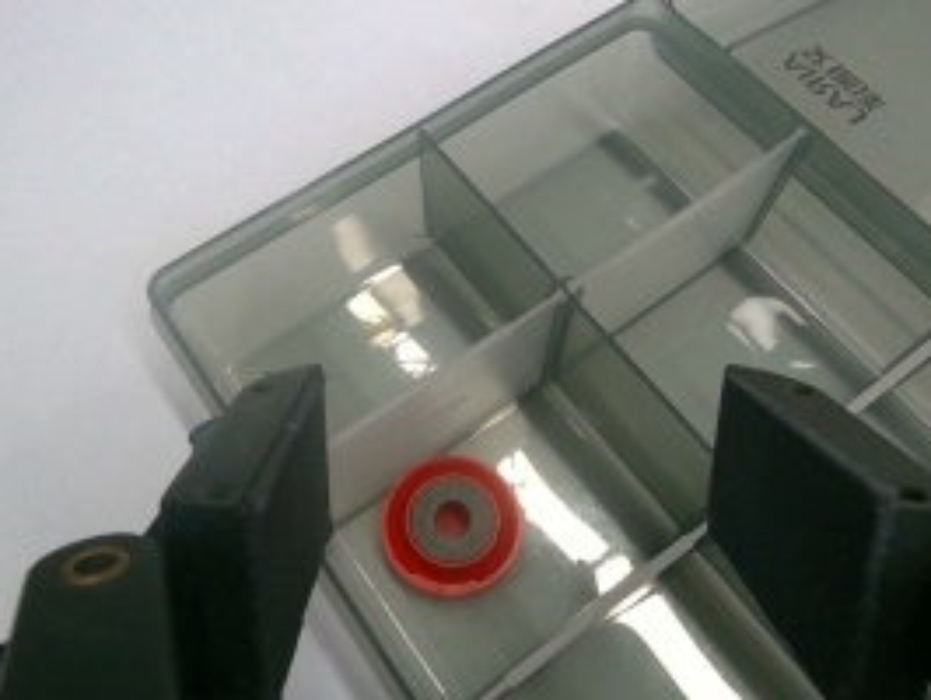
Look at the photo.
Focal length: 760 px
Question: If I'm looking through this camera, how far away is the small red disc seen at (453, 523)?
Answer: 15.9 centimeters

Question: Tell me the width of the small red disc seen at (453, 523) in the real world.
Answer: 2.8 centimeters

